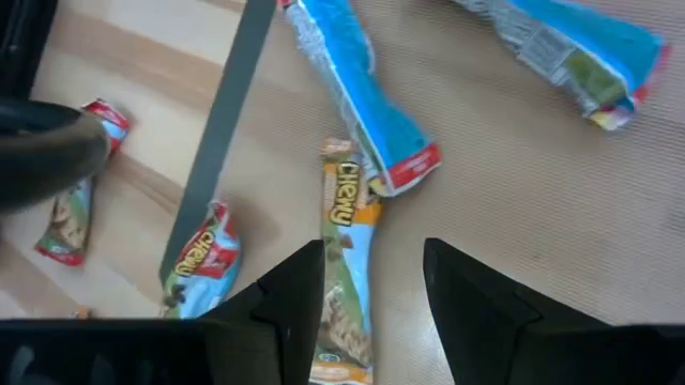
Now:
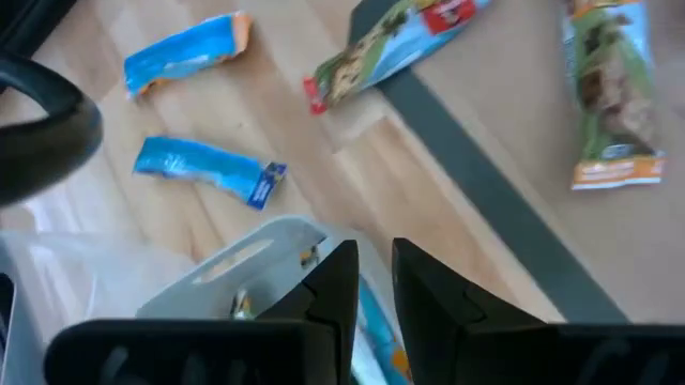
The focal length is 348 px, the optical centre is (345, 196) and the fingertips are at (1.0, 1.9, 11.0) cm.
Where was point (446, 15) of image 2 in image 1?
[215, 264]
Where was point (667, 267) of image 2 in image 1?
out of view
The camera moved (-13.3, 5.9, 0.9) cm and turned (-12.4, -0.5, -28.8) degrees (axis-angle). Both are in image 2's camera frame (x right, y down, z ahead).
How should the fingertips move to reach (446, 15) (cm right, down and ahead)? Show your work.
Match in image 1: (215, 264)
Lens distortion: small
With the camera's turn undone = (215, 264) rotated by (12.4, 0.5, 28.8) degrees = (220, 121)
Shift in x = 220 - 446 = -226 px
Pixels from centre = 220 - 345 = -125 px
Depth = (focal length · move right - pixels from centre · move ahead) / shift = (348 · (-13.3) - (-125) · 0.9) / (-226) = (-4628.4 - (-112.5)) / (-226) = -4515.9 / (-226) = 20.0 cm
Right of the camera = (x - centre x) · depth / focal length = (446 - 345) · 20.0 / 348 = 5.8 cm
Down from the camera = (y - centre y) · depth / focal length = (15 - 196) · 20.0 / 348 = -10.4 cm
From the fingertips = (right, down, depth) - fingertips = (5.8, -10.4, 20.0) - (1.0, 1.9, 11.0) = (4.8, -12.3, 9.0) cm
Between the fingers? no
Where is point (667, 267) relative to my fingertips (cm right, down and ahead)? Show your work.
Match in image 1: out of view, so can't triangulate
Depth ≈ 17.7 cm
Right of the camera ≈ 16.6 cm
Down from the camera ≈ 3.7 cm
From the fingertips = (right, down, depth) - fingertips = (16.6, 3.7, 17.7) - (1.0, 1.9, 11.0) = (15.6, 1.8, 6.7) cm
Between the fingers? no
